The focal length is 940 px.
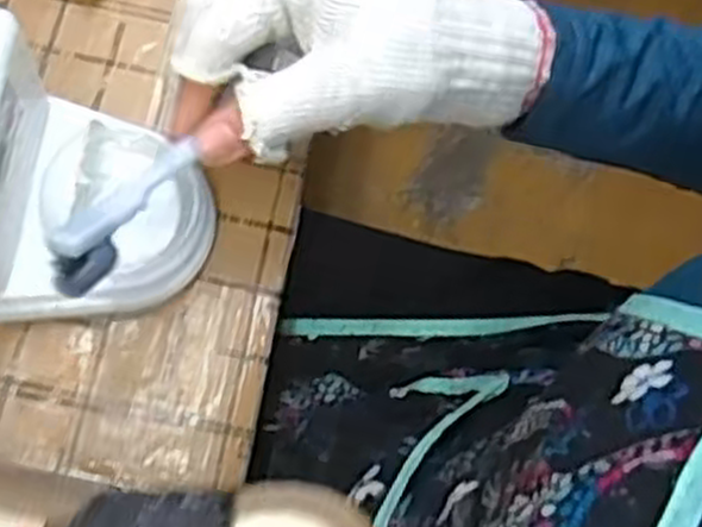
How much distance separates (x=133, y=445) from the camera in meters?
0.400

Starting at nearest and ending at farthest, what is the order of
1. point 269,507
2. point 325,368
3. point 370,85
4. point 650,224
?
1. point 269,507
2. point 370,85
3. point 325,368
4. point 650,224

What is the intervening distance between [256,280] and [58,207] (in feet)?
0.326

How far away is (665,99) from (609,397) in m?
0.169

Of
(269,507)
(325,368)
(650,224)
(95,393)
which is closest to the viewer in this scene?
(269,507)

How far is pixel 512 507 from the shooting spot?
0.260 m

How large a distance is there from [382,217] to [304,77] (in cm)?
27.1

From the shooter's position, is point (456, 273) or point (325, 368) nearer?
point (325, 368)

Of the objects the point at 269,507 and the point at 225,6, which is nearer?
the point at 269,507

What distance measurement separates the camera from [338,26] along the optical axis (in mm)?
334

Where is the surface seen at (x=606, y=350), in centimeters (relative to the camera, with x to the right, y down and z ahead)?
(7.3, 2.4, 28.0)

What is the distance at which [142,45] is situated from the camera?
452 mm

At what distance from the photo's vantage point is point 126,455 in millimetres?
398

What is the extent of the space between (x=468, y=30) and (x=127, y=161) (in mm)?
162

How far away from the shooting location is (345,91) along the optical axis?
33.0cm

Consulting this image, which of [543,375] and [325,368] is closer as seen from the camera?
[543,375]

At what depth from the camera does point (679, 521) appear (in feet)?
0.704

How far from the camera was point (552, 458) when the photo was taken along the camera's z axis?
0.258 meters

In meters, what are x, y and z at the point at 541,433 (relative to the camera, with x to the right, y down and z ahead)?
(0.052, 0.046, 0.272)

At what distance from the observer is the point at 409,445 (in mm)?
441

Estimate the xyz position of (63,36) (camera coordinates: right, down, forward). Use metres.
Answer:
(-0.143, -0.112, 0.449)

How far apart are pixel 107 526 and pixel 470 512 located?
0.132m

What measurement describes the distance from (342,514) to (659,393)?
9.7cm
